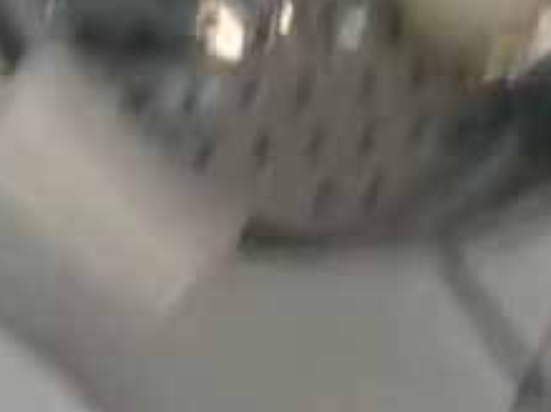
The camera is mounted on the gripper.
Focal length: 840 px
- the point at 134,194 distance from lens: 26.7 centimeters
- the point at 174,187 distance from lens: 29.4 centimeters
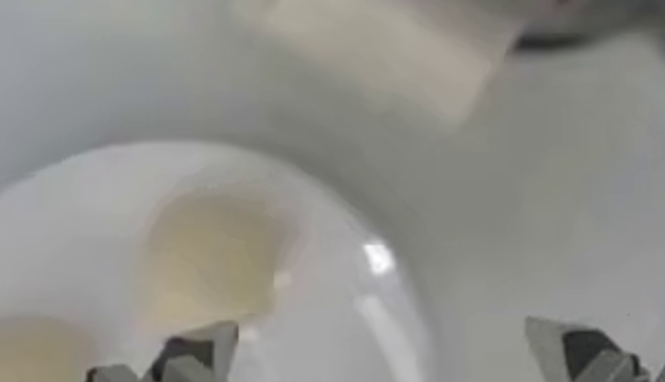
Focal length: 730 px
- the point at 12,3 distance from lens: 39.6 centimeters
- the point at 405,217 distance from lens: 47.2 centimeters
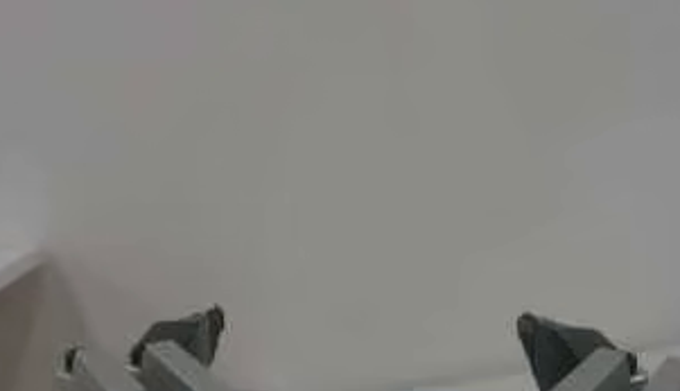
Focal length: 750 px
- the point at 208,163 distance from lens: 71.1 centimeters
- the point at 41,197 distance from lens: 74.2 centimeters
